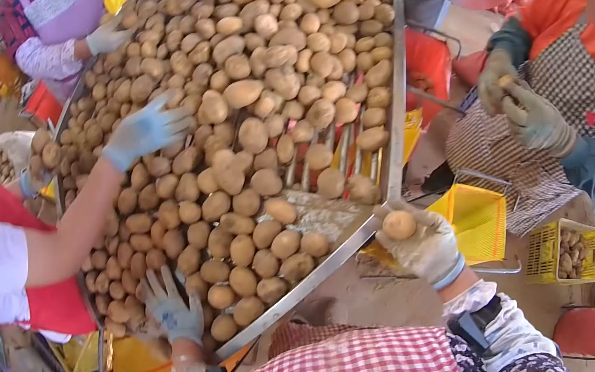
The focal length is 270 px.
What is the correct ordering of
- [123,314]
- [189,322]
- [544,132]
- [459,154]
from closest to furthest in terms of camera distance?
[544,132] < [189,322] < [123,314] < [459,154]

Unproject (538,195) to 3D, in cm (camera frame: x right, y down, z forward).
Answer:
(61.0, 4.2, 48.1)

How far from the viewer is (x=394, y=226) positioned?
37.1 cm

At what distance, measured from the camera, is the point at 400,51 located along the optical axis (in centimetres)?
55.0

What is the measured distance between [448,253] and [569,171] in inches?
10.84

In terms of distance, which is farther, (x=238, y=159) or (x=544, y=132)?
(x=238, y=159)

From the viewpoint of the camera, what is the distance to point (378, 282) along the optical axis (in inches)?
45.51

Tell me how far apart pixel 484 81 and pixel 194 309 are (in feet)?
2.191

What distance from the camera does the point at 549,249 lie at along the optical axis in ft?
2.990

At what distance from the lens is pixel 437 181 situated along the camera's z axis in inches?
43.94

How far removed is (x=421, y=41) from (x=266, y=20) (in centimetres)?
63.4

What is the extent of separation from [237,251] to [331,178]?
0.225m

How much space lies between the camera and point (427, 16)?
74.1 cm

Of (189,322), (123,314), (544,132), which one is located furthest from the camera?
(123,314)

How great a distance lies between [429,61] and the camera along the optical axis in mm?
883

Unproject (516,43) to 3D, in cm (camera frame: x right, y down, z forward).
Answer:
(44.1, -28.6, 35.1)

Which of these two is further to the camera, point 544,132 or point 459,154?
point 459,154

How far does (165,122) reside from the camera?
447 mm

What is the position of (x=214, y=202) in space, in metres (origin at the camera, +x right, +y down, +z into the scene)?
(-0.162, 0.033, 0.507)

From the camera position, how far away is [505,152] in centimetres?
52.8

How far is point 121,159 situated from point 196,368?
0.385 meters

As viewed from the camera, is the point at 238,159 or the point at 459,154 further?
the point at 459,154

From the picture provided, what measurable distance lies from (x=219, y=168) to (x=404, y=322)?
1119mm
